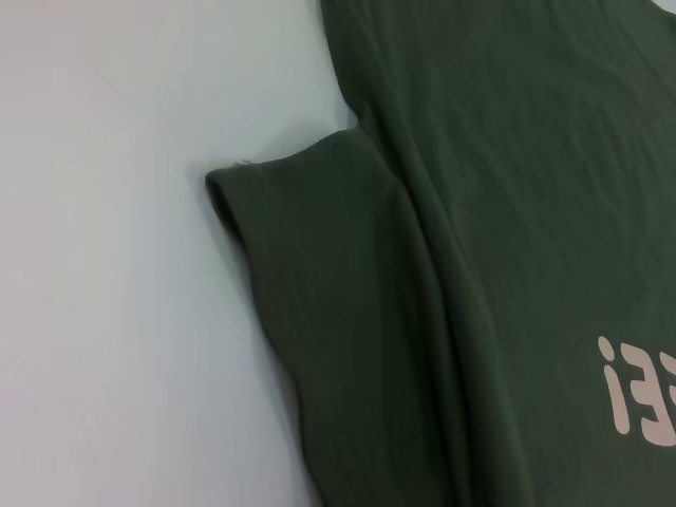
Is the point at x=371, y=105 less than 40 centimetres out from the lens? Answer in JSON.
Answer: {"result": true}
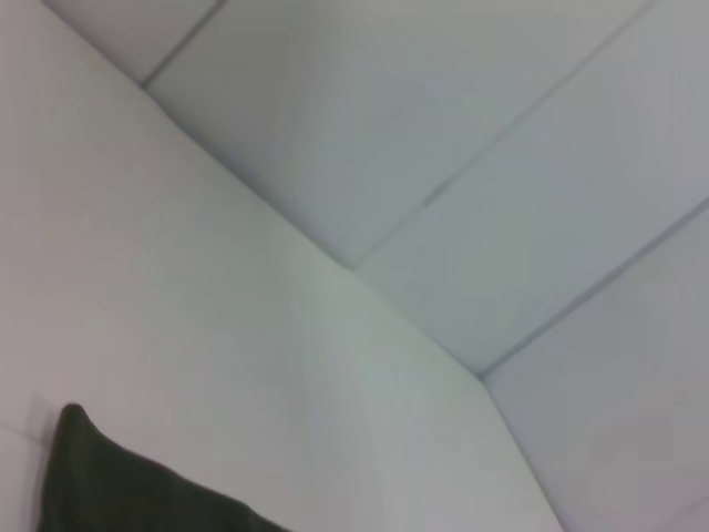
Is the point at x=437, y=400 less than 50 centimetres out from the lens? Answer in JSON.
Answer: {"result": false}
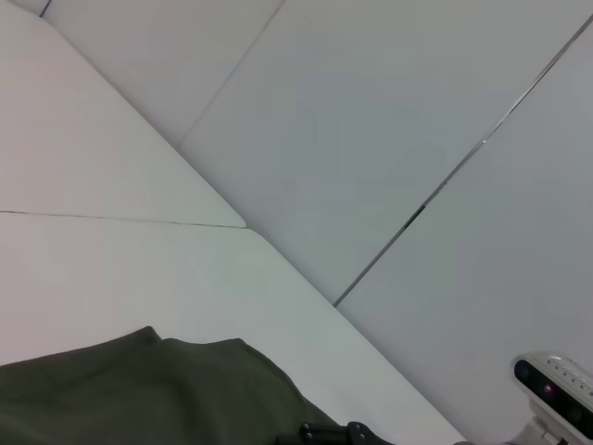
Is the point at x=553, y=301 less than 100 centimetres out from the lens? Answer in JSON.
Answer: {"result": true}
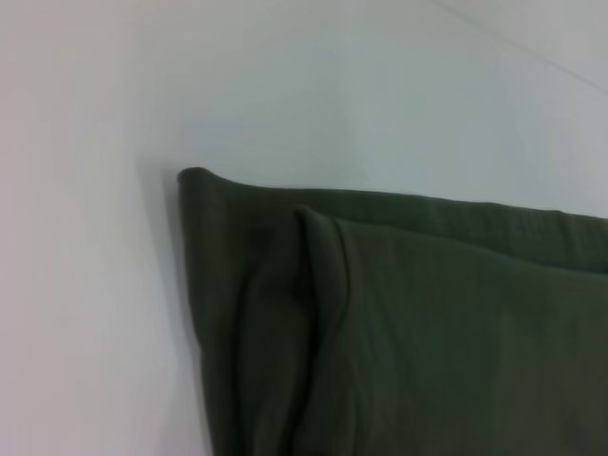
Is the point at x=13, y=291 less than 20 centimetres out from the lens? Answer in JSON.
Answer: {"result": true}
